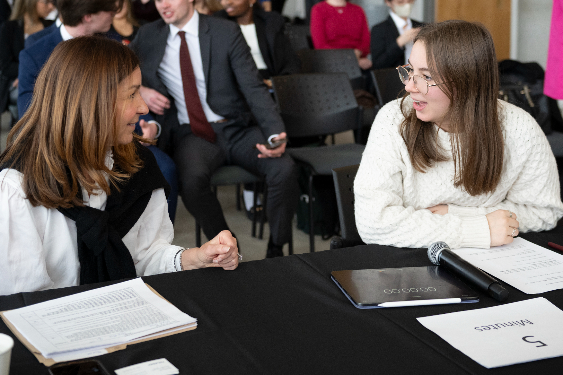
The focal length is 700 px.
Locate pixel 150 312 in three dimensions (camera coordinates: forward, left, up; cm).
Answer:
(126, 23, -22)

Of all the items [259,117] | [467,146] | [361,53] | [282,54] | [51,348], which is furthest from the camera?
[361,53]

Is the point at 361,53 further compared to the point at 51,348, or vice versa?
the point at 361,53

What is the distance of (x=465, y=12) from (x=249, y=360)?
814 cm

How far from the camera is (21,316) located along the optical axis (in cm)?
124

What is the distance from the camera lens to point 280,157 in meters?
3.24

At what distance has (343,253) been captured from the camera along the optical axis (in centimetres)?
158

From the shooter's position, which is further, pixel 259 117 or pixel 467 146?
pixel 259 117

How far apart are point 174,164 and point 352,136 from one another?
309 cm

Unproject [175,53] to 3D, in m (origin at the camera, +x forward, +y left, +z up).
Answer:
(3.39, 0.51, 0.65)

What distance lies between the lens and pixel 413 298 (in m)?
1.30

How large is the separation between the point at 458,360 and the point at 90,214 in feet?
2.88

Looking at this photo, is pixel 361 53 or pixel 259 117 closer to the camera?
pixel 259 117

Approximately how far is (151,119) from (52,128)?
1.79 meters

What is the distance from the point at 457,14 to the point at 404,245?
7462 millimetres

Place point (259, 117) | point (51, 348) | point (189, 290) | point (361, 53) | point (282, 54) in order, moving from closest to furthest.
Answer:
point (51, 348) < point (189, 290) < point (259, 117) < point (282, 54) < point (361, 53)

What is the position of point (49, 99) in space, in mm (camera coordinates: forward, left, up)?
(1580, 516, 197)

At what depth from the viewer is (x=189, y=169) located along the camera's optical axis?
3.11 meters

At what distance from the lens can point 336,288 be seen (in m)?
1.37

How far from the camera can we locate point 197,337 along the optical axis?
3.87 feet

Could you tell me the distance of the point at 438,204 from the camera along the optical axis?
183cm

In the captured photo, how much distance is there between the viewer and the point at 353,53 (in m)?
4.58

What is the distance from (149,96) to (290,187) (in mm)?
784
